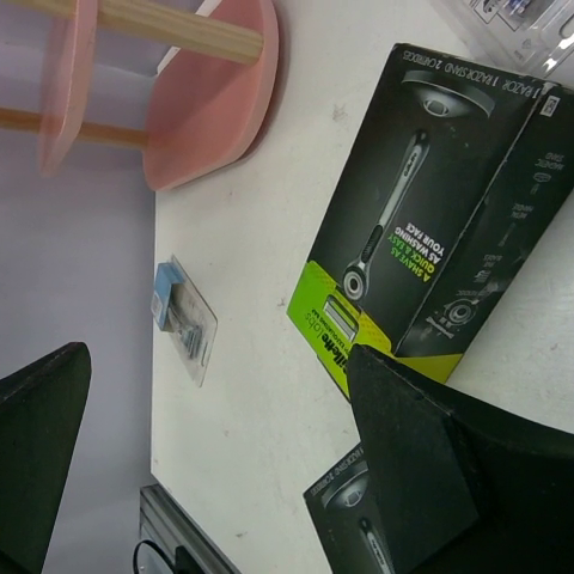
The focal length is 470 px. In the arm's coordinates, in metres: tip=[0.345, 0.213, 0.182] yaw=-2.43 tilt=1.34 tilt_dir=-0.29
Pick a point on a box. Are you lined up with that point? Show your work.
Box: at (469, 156)
Going straight down, the gripper lands at: (557, 340)
Error right in the picture ≈ -0.001 m
Error up in the picture ≈ 0.081 m
Picture right, in the arm's axes = (cos(yaw), sin(yaw)) = (cos(-2.43), sin(-2.43)) = (-0.757, -0.653)
Picture up, in the arm's axes = (-sin(yaw), cos(yaw)) = (0.653, -0.757)
Move = error right · picture right + error up · picture up = -0.001 · (-0.757, -0.653) + 0.081 · (0.653, -0.757) = (0.054, -0.061) m
New position = tip + move = (0.345, 0.213) + (0.054, -0.061) = (0.399, 0.152) m
Length of the move = √(0.054² + (-0.061)²) = 0.081 m
Lined up (within 0.02 m)? 0.081 ≥ 0.02, so no
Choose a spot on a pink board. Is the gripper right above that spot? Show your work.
Pink board: at (209, 102)
Going straight down, the gripper lands at: (557, 340)
Error right in the picture ≈ -0.336 m
Error up in the picture ≈ 0.262 m
Picture right, in the arm's axes = (cos(yaw), sin(yaw)) = (cos(-2.43), sin(-2.43)) = (-0.757, -0.653)
Picture up, in the arm's axes = (-sin(yaw), cos(yaw)) = (0.653, -0.757)
Move = error right · picture right + error up · picture up = -0.336 · (-0.757, -0.653) + 0.262 · (0.653, -0.757) = (0.425, 0.021) m
New position = tip + move = (0.345, 0.213) + (0.425, 0.021) = (0.770, 0.234) m
Length of the move = √(0.425² + 0.021²) = 0.426 m
Lined up (within 0.02 m)? 0.426 ≥ 0.02, so no
